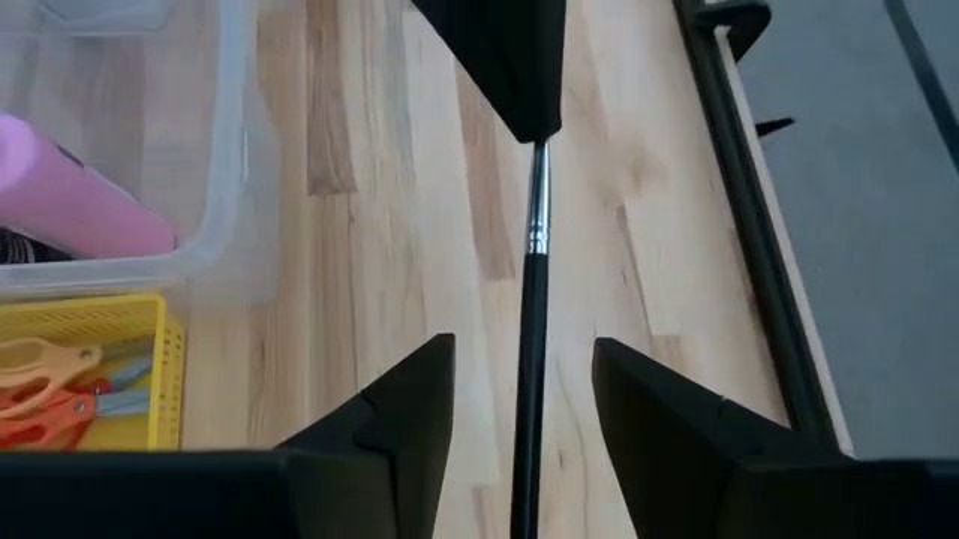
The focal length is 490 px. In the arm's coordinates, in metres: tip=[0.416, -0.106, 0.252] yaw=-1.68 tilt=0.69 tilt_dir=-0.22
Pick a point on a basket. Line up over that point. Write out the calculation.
Basket: at (101, 321)
Going straight down, the gripper lands at: (524, 356)
Offset right in the image ≈ -0.242 m
Offset up in the image ≈ 0.053 m
Image right, in the arm's axes = (cos(yaw), sin(yaw)) = (cos(-1.68), sin(-1.68)) = (-0.109, -0.994)
Image up, in the arm's axes = (-sin(yaw), cos(yaw)) = (0.994, -0.109)
Move = offset right · image right + offset up · image up = -0.242 · (-0.109, -0.994) + 0.053 · (0.994, -0.109) = (0.079, 0.235) m
New position = tip + move = (0.416, -0.106) + (0.079, 0.235) = (0.495, 0.129) m
Length of the move = √(0.079² + 0.235²) = 0.248 m
Already lined up (within 0.02 m)? 0.248 ≥ 0.02, so no
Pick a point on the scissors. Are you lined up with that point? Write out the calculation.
Scissors: at (98, 402)
Going straight down, the gripper lands at: (524, 356)
Offset right in the image ≈ -0.246 m
Offset up in the image ≈ 0.002 m
Image right, in the arm's axes = (cos(yaw), sin(yaw)) = (cos(-1.68), sin(-1.68)) = (-0.109, -0.994)
Image up, in the arm's axes = (-sin(yaw), cos(yaw)) = (0.994, -0.109)
Move = offset right · image right + offset up · image up = -0.246 · (-0.109, -0.994) + 0.002 · (0.994, -0.109) = (0.029, 0.244) m
New position = tip + move = (0.416, -0.106) + (0.029, 0.244) = (0.445, 0.138) m
Length of the move = √(0.029² + 0.244²) = 0.246 m
Lined up (within 0.02 m)? 0.246 ≥ 0.02, so no
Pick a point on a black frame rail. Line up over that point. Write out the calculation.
Black frame rail: at (784, 349)
Going straight down, the gripper lands at: (524, 356)
Offset right in the image ≈ 0.251 m
Offset up in the image ≈ 0.049 m
Image right, in the arm's axes = (cos(yaw), sin(yaw)) = (cos(-1.68), sin(-1.68)) = (-0.109, -0.994)
Image up, in the arm's axes = (-sin(yaw), cos(yaw)) = (0.994, -0.109)
Move = offset right · image right + offset up · image up = 0.251 · (-0.109, -0.994) + 0.049 · (0.994, -0.109) = (0.021, -0.255) m
New position = tip + move = (0.416, -0.106) + (0.021, -0.255) = (0.437, -0.361) m
Length of the move = √(0.021² + (-0.255)²) = 0.256 m
Already lined up (within 0.02 m)? 0.256 ≥ 0.02, so no
